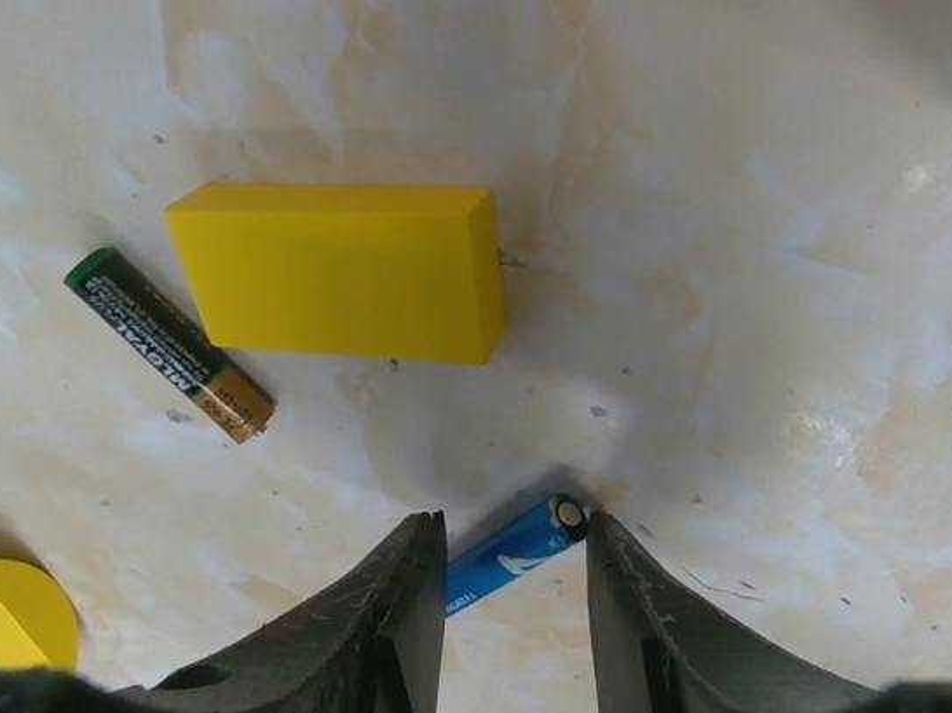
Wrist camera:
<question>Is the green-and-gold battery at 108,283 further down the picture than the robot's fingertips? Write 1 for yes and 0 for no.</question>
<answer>0</answer>
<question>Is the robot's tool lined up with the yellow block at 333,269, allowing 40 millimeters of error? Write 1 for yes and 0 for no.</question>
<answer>0</answer>
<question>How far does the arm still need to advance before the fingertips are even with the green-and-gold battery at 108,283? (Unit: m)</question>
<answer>0.024 meters</answer>
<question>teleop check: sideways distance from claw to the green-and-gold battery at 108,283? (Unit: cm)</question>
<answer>Left: 7.1 centimeters</answer>
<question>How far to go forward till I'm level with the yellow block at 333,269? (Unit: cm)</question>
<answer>1.0 centimeters</answer>
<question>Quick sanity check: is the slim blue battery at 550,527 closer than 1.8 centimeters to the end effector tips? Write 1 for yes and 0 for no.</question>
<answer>1</answer>
